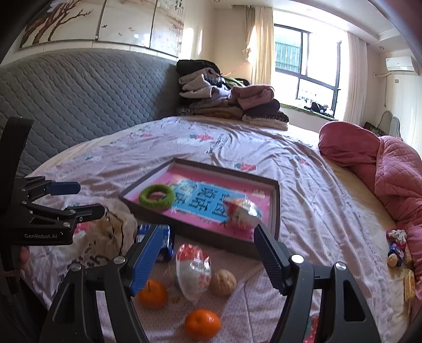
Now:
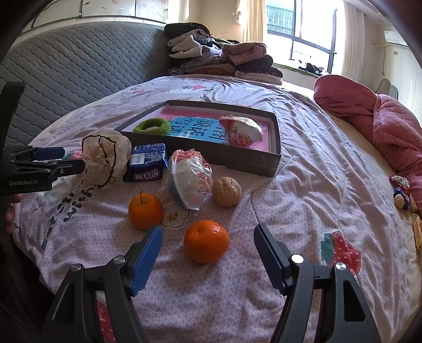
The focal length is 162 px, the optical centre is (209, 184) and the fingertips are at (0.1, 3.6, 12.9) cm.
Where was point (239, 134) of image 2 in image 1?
[241, 221]
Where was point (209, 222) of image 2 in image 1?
[205, 314]
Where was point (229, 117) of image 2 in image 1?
[232, 200]
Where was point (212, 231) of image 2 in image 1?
[207, 321]
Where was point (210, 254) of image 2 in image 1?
[205, 335]
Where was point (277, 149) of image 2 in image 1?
[276, 229]
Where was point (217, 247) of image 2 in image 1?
[211, 332]
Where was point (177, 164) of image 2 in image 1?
[181, 264]
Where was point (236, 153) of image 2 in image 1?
[236, 243]
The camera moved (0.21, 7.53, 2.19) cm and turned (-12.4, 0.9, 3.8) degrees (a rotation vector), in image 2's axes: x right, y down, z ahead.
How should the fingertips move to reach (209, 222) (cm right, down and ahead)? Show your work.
In image 1: (205, 314)
Lens distortion: too large to triangulate
Estimated depth ≈ 14.0 cm
Right of the camera = (x - centre x) * depth / focal length = (209 - 209) * 14.0 / 162 = 0.0 cm
Down from the camera = (y - centre y) * depth / focal length = (222 - 184) * 14.0 / 162 = 3.3 cm
From the fingertips = (right, down, depth) - fingertips = (0.0, 3.3, 14.0) - (0.1, 3.6, 12.9) = (-0.1, -0.3, 1.1) cm
Between the fingers? maybe
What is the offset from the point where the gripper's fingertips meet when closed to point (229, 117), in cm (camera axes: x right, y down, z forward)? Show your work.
In image 1: (232, 200)
Lens distortion: too large to triangulate
Estimated depth ≈ 25.3 cm
Right of the camera ≈ 3.3 cm
Down from the camera ≈ -11.2 cm
From the fingertips = (right, down, depth) - fingertips = (3.3, -11.2, 25.3) - (0.1, 3.6, 12.9) = (3.2, -14.8, 12.4) cm
Between the fingers? no
